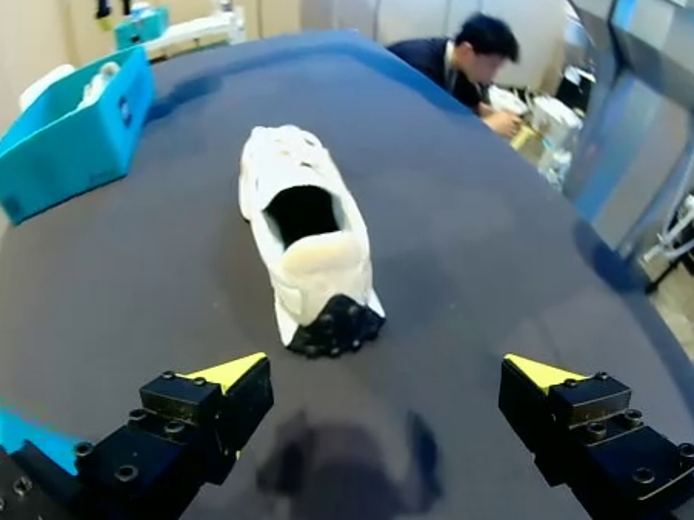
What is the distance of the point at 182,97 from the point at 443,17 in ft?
7.084

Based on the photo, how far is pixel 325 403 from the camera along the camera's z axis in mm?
250

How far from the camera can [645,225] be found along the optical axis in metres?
0.532

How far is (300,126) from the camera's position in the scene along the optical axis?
0.501 meters

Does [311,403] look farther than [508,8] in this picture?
No

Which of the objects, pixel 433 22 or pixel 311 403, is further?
pixel 433 22

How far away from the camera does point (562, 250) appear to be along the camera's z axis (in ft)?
1.148

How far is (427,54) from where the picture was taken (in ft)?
3.338

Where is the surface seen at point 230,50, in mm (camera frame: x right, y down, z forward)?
(-384, -631, 806)

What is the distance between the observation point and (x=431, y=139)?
0.487 m

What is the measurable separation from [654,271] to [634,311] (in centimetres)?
147.9

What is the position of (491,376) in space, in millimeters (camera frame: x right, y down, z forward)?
(127, 108, 261)

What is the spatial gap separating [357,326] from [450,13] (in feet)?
8.277

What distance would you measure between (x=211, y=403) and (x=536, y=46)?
10.348 feet

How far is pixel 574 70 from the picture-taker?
1735 millimetres

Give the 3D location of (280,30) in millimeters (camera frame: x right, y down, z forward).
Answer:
(-513, -1565, 1813)

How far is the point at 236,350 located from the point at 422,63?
3.810ft

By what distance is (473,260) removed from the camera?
1.117 ft

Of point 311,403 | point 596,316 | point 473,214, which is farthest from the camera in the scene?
point 473,214

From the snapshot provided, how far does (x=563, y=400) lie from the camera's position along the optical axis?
0.062 meters

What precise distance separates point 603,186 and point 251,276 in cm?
74.3

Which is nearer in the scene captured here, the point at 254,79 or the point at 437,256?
the point at 437,256

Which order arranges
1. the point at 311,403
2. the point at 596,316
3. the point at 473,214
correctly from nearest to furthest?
the point at 311,403 < the point at 596,316 < the point at 473,214
